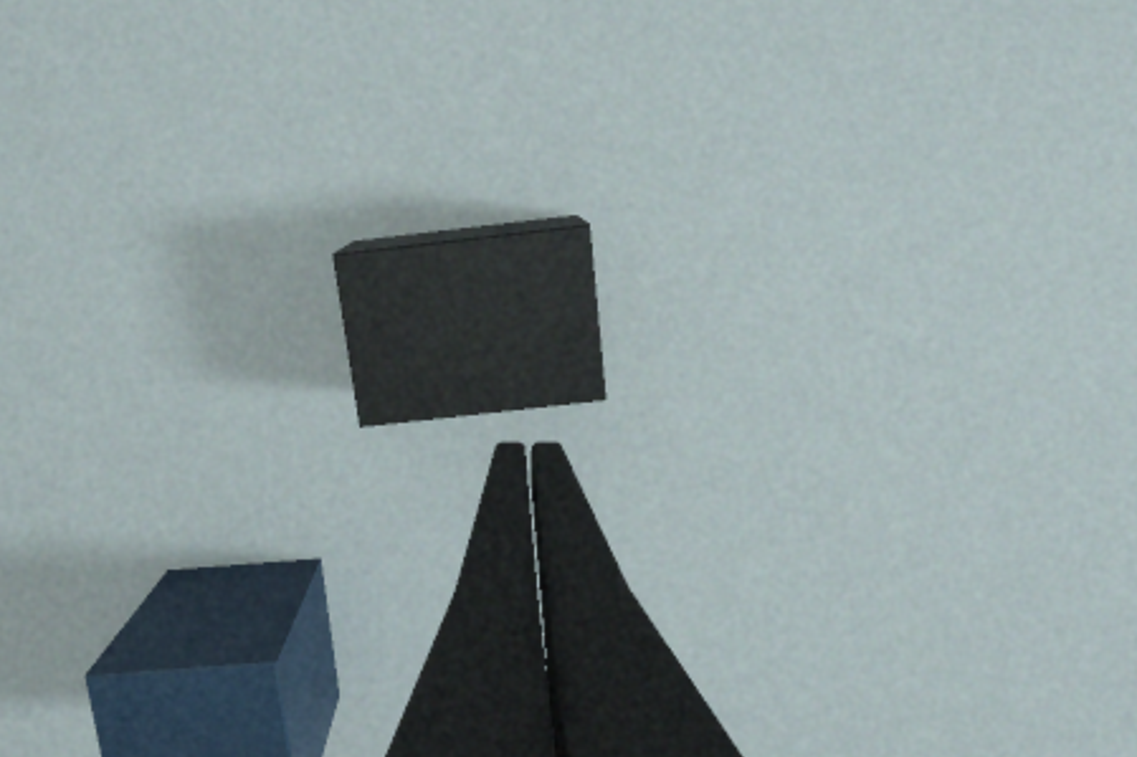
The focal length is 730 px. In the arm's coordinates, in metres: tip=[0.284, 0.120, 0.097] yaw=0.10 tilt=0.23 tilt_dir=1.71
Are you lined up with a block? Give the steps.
Block: at (472, 320)
Spot straight below the gripper: (516, 359)
Offset right in the image ≈ -0.011 m
Offset up in the image ≈ 0.010 m
Image right, in the arm's axes = (cos(yaw), sin(yaw)) = (cos(0.10), sin(0.10)) = (0.995, 0.100)
Image up, in the arm's axes = (-sin(yaw), cos(yaw)) = (-0.100, 0.995)
Move = offset right * image right + offset up * image up = -0.011 * (0.995, 0.100) + 0.010 * (-0.100, 0.995) = (-0.012, 0.009) m
Goal = tip + move = (0.284, 0.120) + (-0.012, 0.009) = (0.272, 0.129) m
Length of the move = sqrt((-0.012)^2 + 0.009^2) = 0.015 m
Lined up (within 0.02 m)? 0.015 < 0.02, so yes
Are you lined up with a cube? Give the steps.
Cube: at (219, 692)
Spot straight below the gripper: (516, 359)
Offset right in the image ≈ -0.078 m
Offset up in the image ≈ -0.084 m
Image right, in the arm's axes = (cos(yaw), sin(yaw)) = (cos(0.10), sin(0.10)) = (0.995, 0.100)
Image up, in the arm's axes = (-sin(yaw), cos(yaw)) = (-0.100, 0.995)
Move = offset right * image right + offset up * image up = -0.078 * (0.995, 0.100) + (-0.084) * (-0.100, 0.995) = (-0.069, -0.091) m
Goal = tip + move = (0.284, 0.120) + (-0.069, -0.091) = (0.215, 0.029) m
Length of the move = sqrt((-0.069)^2 + (-0.091)^2) = 0.114 m
Lined up (within 0.02 m)? 0.114 >= 0.02, so no
